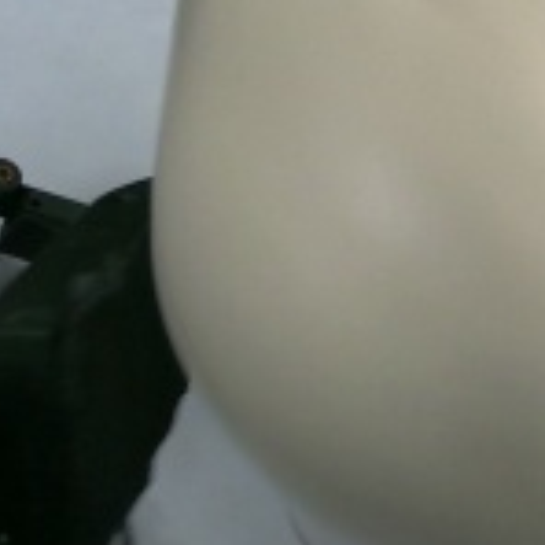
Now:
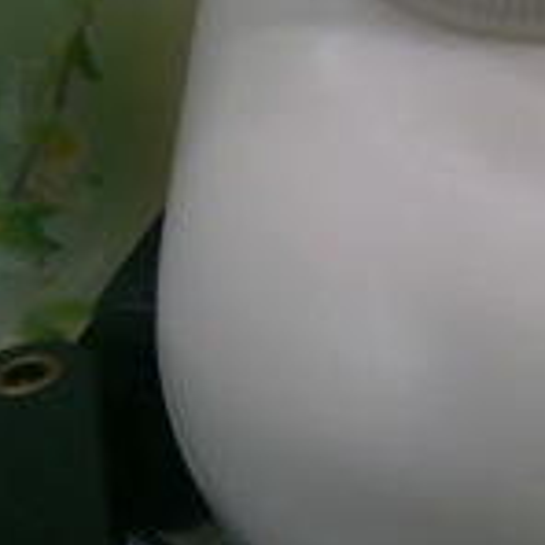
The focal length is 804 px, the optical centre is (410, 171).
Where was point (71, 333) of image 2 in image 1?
on the gripper
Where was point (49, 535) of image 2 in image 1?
on the gripper
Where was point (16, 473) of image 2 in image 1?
on the gripper
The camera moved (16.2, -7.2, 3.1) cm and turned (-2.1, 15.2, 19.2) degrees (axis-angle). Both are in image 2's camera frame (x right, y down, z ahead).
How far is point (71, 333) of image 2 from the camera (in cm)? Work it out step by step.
In image 1: it moves with the camera, so can't triangulate
Estimated depth ≈ 10.3 cm
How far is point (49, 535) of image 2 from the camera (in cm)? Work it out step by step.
In image 1: it moves with the camera, so can't triangulate
Estimated depth ≈ 5.8 cm
